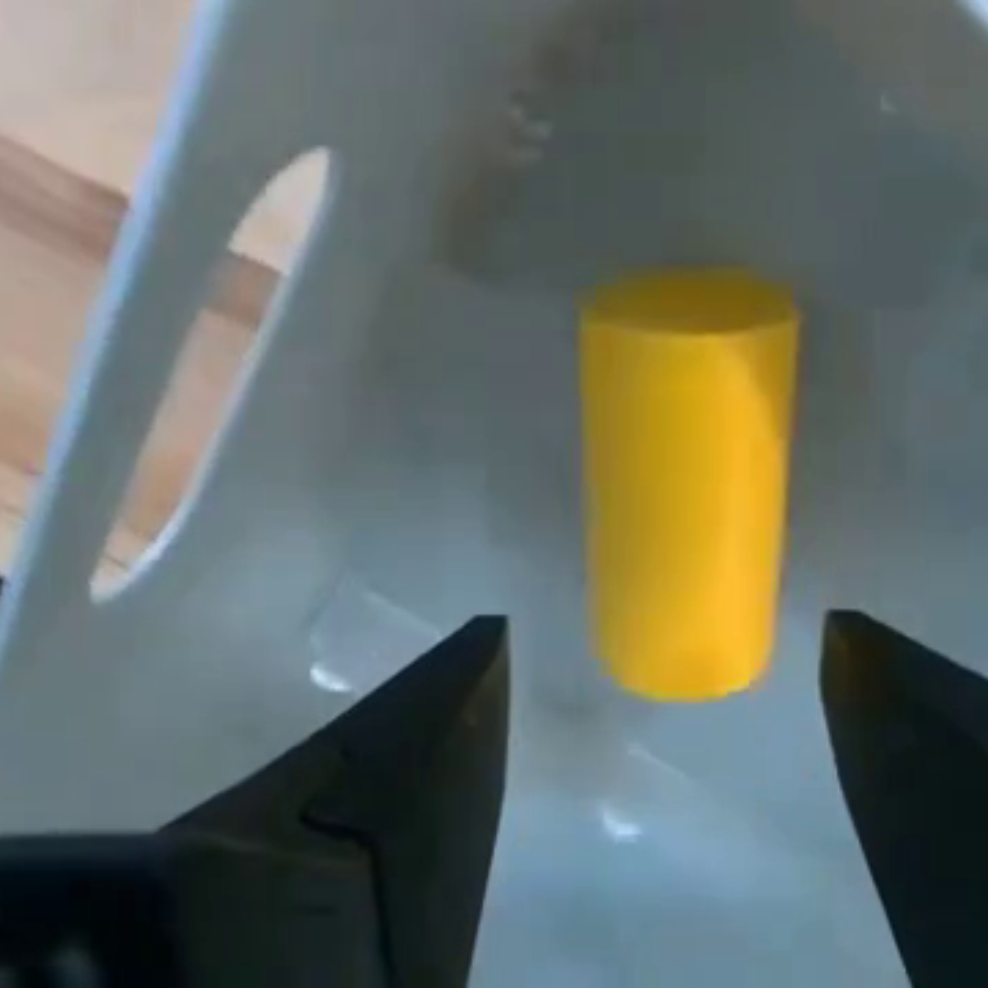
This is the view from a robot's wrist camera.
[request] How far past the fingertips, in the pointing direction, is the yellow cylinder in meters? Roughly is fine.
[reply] About 0.02m.
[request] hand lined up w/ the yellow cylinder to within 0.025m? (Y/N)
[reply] Y.
